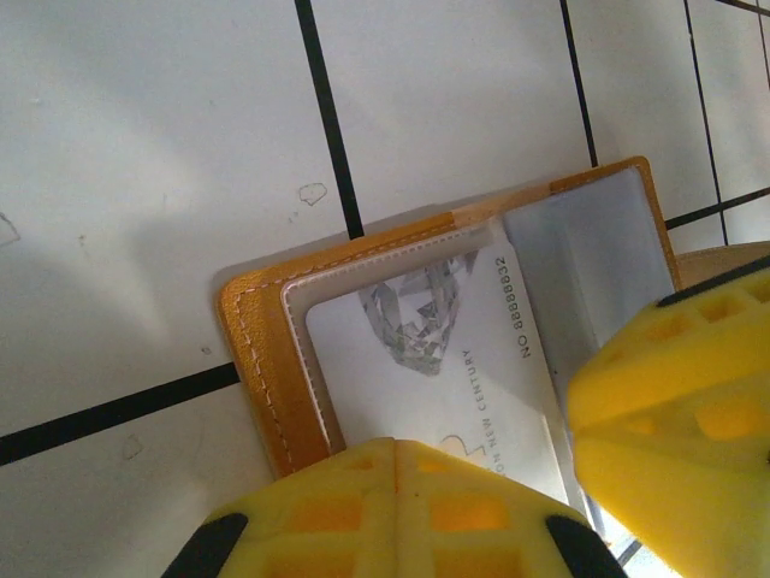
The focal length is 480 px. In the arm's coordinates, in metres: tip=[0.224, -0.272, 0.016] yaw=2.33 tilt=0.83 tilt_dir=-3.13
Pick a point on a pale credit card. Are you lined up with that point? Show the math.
Pale credit card: pixel (421, 344)
Going straight down, the gripper lands at: (365, 456)
Gap right in the image ~ 0.009 m
Gap up in the image ~ 0.024 m
Image right, in the arm's axes = (cos(yaw), sin(yaw)) = (cos(2.33), sin(2.33)) = (-0.688, 0.725)
Image up, in the arm's axes = (-sin(yaw), cos(yaw)) = (-0.725, -0.688)
Move = gap right * image right + gap up * image up = 0.009 * (-0.688, 0.725) + 0.024 * (-0.725, -0.688) = (-0.024, -0.010) m
New position = tip + move = (0.224, -0.272) + (-0.024, -0.010) = (0.200, -0.282) m
Distance to move = sqrt((-0.024)**2 + (-0.010)**2) = 0.026 m
Lined up (within 0.02 m)? 0.026 >= 0.02, so no
